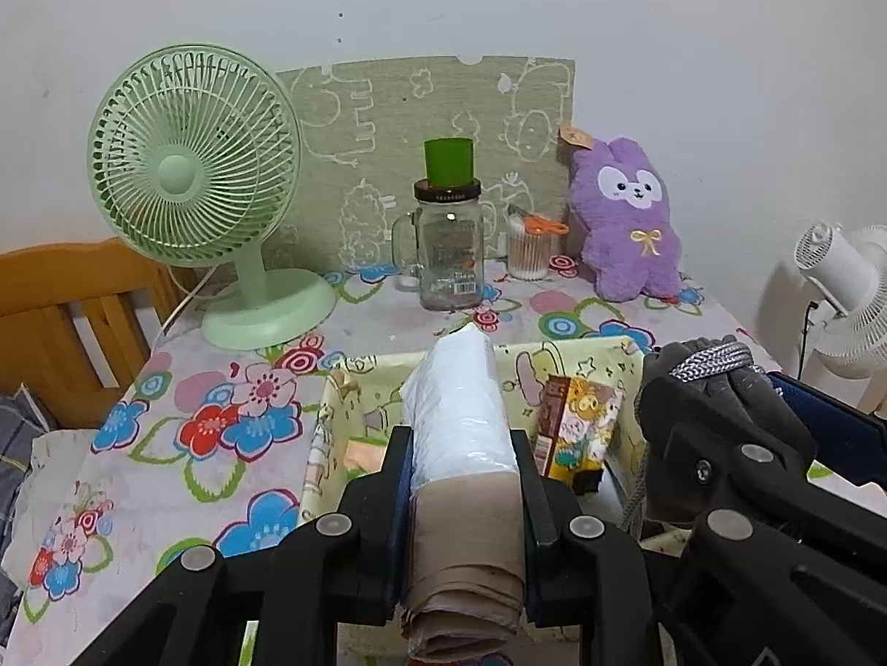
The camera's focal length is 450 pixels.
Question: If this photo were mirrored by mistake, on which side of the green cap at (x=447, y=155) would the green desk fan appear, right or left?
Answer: Right.

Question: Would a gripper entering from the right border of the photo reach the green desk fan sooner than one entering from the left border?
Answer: No.

